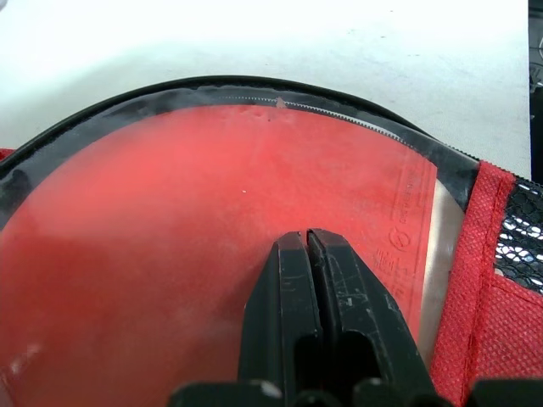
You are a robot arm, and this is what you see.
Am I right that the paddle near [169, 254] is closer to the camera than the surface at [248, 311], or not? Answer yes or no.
no
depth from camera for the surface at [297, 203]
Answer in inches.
approximately 4.6 inches
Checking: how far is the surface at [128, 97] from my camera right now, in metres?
approximately 0.149 metres
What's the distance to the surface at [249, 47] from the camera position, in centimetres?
approximately 20.2 centimetres
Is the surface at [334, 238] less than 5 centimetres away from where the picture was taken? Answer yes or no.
no
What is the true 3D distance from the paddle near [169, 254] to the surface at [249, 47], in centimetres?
approximately 14.8 centimetres
